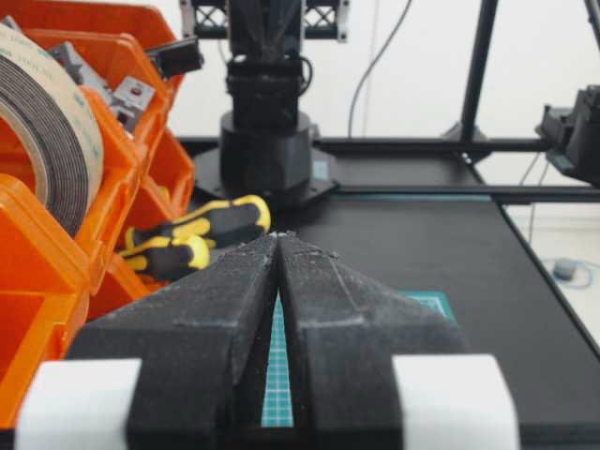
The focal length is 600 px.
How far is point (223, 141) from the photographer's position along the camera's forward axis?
77.4 centimetres

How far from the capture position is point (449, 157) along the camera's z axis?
3.143ft

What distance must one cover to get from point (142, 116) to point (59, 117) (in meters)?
0.139

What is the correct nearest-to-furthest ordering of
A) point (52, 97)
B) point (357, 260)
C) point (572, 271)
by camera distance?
point (52, 97), point (357, 260), point (572, 271)

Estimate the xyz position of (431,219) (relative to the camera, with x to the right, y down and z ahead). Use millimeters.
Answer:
(188, -2, 784)

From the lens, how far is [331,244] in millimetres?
726

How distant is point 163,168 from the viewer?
0.511 meters

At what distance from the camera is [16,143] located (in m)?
0.278

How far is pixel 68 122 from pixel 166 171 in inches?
10.74

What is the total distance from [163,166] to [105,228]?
0.240 meters

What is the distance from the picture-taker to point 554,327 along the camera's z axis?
9.4cm

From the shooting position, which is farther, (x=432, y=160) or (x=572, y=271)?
(x=572, y=271)

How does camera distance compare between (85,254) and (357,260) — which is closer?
(85,254)

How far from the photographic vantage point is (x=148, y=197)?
423 mm

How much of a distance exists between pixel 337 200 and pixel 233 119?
7.04 inches

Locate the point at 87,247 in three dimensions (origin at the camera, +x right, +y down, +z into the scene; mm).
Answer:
(-83, 11, 246)

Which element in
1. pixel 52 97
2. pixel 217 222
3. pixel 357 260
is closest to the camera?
pixel 52 97

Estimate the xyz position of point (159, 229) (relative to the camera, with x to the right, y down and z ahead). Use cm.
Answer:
(-8.8, 0.5, 40.5)

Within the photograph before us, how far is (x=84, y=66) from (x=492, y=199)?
0.630 m

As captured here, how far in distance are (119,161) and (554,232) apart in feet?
7.225

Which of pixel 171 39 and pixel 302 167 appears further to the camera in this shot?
pixel 302 167

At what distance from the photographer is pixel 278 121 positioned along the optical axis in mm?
759

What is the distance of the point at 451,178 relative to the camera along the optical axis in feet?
2.920
